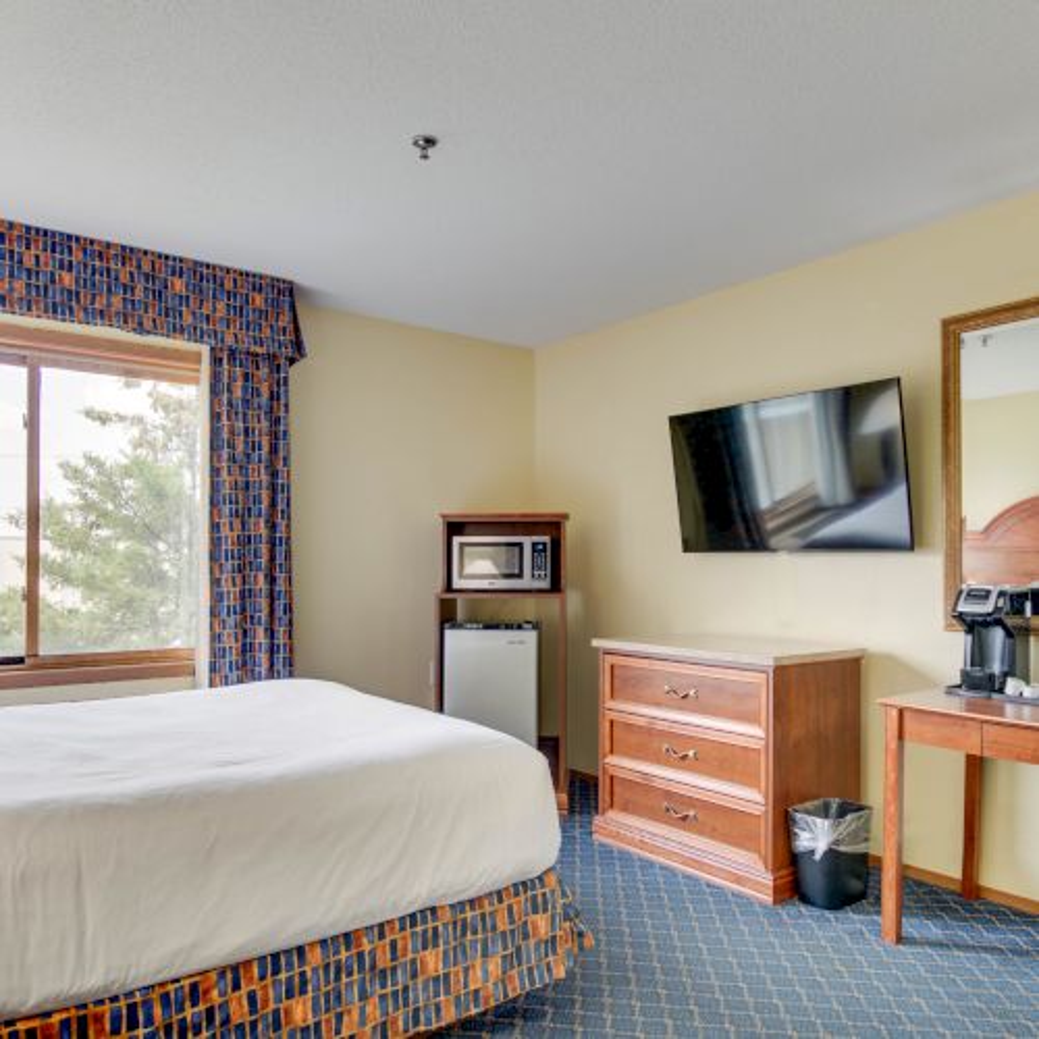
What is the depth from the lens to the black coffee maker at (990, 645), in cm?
308.6
